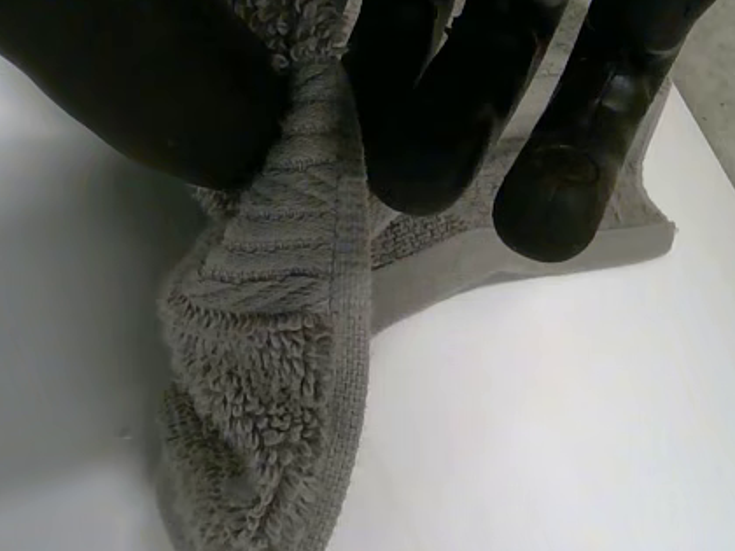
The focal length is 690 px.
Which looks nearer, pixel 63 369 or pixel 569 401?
pixel 63 369

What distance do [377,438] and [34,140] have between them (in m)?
0.12

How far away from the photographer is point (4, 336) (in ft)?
0.46

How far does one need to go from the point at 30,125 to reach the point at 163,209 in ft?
0.12

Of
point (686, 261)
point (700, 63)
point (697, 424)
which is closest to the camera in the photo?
point (697, 424)

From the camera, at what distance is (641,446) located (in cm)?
30.2

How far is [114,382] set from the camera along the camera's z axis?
5.98 inches

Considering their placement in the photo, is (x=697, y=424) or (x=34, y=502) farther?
(x=697, y=424)

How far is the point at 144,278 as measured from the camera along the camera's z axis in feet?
0.55

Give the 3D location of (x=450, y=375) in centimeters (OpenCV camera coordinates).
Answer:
(2.8, 3.4, 23.6)

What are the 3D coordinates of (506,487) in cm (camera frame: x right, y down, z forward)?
(4.5, 6.9, 23.0)

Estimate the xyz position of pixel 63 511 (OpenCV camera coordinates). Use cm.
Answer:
(-6.1, 4.8, 13.6)

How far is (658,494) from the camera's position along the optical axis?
0.29 meters

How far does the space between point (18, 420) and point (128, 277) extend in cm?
4.2

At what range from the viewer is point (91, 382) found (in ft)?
0.49

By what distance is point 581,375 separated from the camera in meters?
0.29

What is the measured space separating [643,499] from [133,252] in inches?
8.93

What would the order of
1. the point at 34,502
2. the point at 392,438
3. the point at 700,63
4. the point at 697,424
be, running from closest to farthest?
1. the point at 34,502
2. the point at 392,438
3. the point at 697,424
4. the point at 700,63

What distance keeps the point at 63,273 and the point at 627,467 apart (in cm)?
23.3

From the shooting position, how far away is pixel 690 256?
455mm

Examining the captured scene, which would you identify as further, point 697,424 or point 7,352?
point 697,424

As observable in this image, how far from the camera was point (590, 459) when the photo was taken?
10.65 inches

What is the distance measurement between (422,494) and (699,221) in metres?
0.39
